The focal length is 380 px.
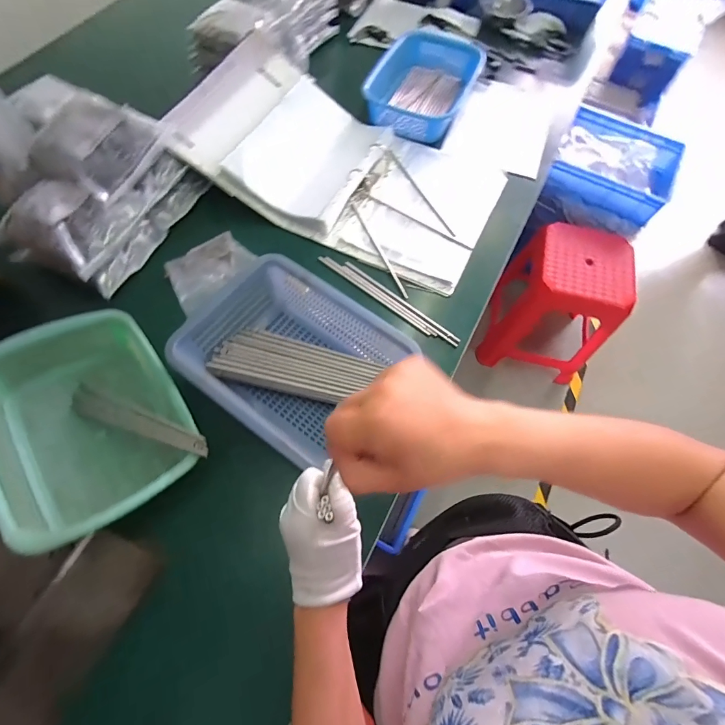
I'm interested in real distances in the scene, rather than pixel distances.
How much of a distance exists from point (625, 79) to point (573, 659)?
90.68 inches

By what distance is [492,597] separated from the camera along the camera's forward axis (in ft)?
1.054

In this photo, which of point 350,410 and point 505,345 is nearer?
point 350,410

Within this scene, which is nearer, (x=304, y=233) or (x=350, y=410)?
(x=350, y=410)

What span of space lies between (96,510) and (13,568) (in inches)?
5.55

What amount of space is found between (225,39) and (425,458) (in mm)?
960

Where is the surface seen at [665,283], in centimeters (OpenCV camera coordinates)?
(130.4, -34.0, 164.1)

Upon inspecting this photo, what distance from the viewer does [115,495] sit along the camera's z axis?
498mm

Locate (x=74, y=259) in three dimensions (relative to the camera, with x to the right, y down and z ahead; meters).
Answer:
(-0.444, -0.159, 0.588)

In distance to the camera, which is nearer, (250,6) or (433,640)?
(433,640)

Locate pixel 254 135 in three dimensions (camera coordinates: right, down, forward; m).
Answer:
(-0.208, -0.437, 0.734)

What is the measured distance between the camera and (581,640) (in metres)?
0.210

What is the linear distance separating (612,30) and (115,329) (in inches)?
84.68

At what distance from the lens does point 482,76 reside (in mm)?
888

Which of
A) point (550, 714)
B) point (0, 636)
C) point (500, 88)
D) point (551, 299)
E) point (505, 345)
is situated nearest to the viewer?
point (550, 714)

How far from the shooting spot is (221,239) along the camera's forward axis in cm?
69.4

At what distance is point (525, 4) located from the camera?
0.931 m

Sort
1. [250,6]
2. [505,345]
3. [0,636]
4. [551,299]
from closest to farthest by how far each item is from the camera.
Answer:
[0,636] < [250,6] < [551,299] < [505,345]

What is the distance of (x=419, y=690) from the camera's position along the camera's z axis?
0.912 ft

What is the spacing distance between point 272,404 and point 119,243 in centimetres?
37.5

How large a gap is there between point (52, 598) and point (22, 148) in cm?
69.1

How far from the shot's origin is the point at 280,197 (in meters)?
0.720

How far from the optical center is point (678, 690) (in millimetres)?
170
